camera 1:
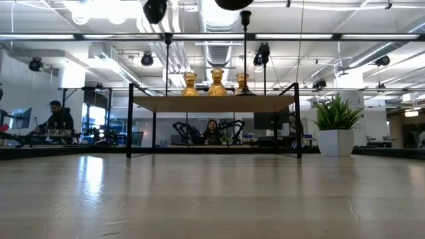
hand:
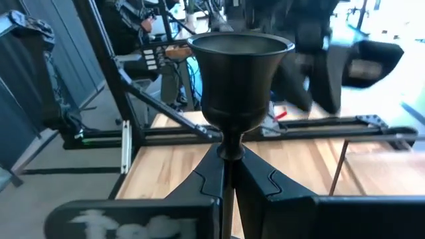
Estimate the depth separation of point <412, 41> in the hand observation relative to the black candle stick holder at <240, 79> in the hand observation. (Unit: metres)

2.91 meters

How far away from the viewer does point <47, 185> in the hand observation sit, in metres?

1.72 meters

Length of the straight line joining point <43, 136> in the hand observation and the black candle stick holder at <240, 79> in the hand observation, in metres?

2.85 meters

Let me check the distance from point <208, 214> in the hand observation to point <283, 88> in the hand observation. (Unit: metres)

0.18 meters

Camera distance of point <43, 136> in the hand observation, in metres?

2.28 meters

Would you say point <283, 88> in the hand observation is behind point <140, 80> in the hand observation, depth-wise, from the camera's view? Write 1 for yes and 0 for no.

0

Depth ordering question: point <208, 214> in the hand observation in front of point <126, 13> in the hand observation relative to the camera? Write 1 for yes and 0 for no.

1

